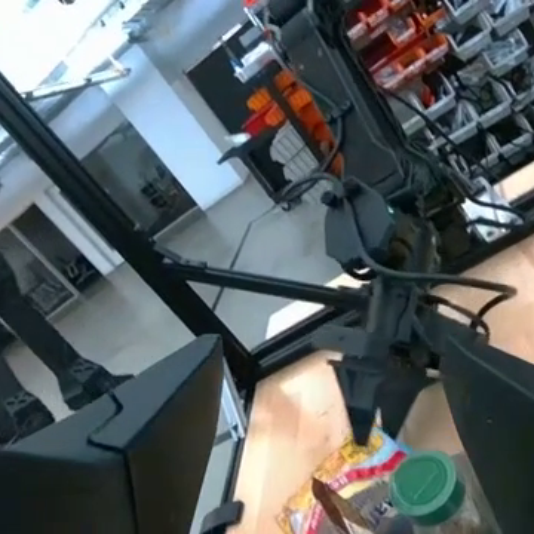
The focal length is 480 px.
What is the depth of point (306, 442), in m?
0.560
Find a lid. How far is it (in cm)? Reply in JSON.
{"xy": [427, 491], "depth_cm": 27.7}
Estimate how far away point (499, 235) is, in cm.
61.0
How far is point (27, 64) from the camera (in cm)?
406.8
